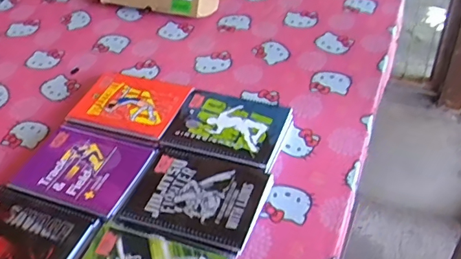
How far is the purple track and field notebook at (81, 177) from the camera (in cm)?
83.6
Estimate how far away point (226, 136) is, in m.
0.883
